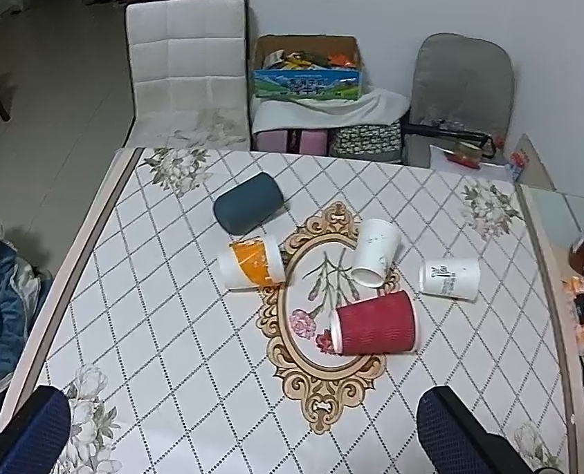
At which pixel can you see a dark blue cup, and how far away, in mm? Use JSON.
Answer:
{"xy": [249, 203], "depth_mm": 693}

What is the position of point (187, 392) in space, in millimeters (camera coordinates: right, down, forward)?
(-139, 210, 533)

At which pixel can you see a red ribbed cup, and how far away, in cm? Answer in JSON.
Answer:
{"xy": [375, 324], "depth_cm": 54.6}

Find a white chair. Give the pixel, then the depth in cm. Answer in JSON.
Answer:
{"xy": [187, 72], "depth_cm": 133.5}

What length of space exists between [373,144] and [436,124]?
0.968 ft

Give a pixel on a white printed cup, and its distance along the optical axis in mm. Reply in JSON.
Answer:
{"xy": [450, 279], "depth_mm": 621}

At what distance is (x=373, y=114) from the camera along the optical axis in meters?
1.33

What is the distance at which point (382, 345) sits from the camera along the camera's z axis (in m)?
0.55

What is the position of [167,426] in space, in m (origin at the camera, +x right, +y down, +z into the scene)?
(-0.159, 0.248, 0.497)

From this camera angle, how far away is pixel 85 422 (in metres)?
0.48

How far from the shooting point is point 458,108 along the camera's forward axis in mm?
1426

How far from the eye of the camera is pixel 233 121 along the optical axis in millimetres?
1432

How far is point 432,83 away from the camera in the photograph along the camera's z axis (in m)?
1.40

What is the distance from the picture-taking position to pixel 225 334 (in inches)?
23.42

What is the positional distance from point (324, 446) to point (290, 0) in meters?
1.33

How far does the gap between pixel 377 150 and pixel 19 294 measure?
1.18m

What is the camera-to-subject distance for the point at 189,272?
2.166 feet

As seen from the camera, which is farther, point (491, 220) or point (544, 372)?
point (491, 220)

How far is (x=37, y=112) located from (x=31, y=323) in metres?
1.84

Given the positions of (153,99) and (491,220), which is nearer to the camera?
(491,220)

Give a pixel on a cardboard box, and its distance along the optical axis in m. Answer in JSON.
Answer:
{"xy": [308, 68], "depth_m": 1.265}

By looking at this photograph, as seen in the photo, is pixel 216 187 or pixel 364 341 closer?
pixel 364 341

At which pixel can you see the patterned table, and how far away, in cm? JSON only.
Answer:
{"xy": [169, 383], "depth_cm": 53.8}
